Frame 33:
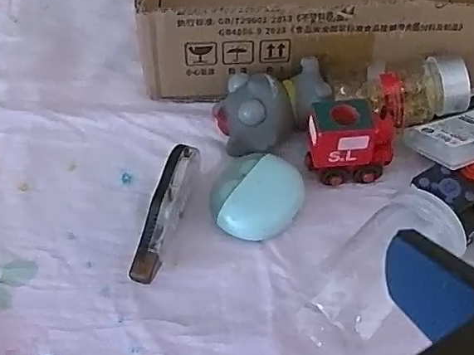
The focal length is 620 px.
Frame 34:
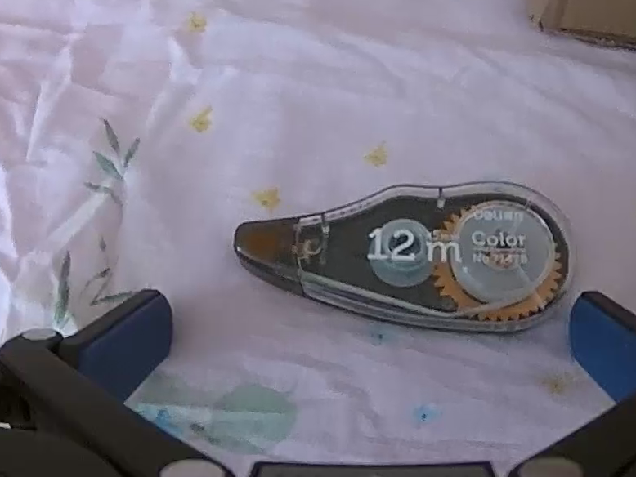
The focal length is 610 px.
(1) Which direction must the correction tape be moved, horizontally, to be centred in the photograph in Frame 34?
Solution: left
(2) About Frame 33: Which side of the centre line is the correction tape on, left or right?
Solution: left
